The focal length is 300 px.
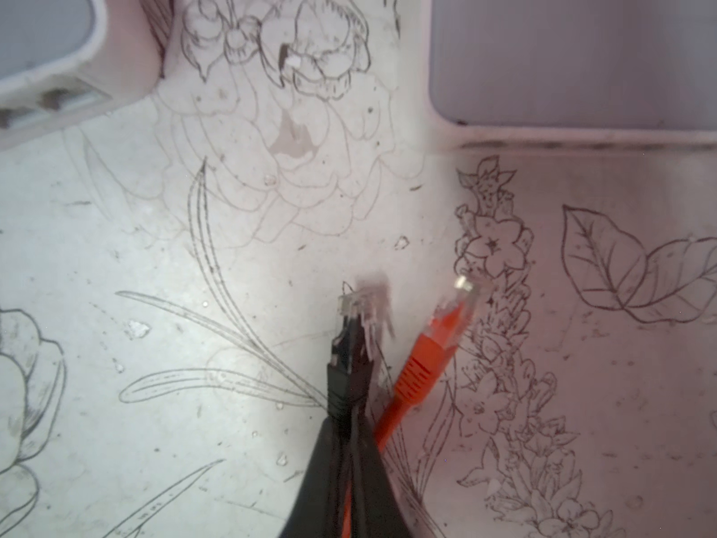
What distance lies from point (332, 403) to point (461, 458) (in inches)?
2.23

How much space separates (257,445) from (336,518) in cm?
5.1

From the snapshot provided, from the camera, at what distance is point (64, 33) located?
6.3 cm

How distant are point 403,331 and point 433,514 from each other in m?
0.07

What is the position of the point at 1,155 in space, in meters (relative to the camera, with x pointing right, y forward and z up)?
(-0.105, 0.083, 0.031)

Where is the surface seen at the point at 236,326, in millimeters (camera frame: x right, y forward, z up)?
(-40, 98, -17)

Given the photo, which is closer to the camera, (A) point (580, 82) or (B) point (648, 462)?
(A) point (580, 82)

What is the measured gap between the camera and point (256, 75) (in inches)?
3.41

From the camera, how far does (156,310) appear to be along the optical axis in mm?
94

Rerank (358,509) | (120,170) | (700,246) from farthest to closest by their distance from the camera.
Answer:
(700,246), (120,170), (358,509)

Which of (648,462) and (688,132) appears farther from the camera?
(648,462)

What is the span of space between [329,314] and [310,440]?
0.04m

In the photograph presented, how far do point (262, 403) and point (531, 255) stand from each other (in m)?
0.10

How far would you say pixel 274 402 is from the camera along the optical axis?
10.3 cm

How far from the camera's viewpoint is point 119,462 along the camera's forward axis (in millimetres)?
101

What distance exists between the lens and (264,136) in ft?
0.29

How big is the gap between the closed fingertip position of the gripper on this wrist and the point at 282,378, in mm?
25

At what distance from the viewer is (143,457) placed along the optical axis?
102 mm

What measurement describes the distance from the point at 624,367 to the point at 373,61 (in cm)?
13.1

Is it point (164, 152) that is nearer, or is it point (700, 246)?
point (164, 152)

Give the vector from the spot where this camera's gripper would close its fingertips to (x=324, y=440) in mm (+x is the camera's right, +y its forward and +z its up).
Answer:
(-3, -13, 5)

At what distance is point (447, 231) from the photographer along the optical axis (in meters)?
0.10

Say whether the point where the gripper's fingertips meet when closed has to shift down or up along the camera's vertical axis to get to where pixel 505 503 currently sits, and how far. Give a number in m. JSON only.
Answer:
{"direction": "down", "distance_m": 0.034}

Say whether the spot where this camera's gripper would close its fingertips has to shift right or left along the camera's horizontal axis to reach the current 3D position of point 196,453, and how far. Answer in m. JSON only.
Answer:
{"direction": "left", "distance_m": 0.050}

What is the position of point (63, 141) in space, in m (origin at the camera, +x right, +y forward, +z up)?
(-0.087, 0.084, 0.035)

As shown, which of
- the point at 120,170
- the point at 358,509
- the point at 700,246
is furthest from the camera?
the point at 700,246

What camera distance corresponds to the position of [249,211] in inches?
3.64
